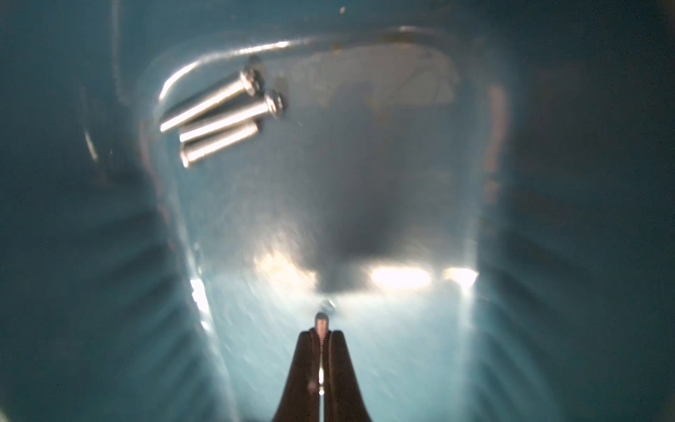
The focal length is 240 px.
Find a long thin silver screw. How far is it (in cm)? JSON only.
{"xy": [268, 106], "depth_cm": 9.2}
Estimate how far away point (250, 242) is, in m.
0.114
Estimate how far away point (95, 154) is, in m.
0.085
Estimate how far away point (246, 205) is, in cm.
10.8
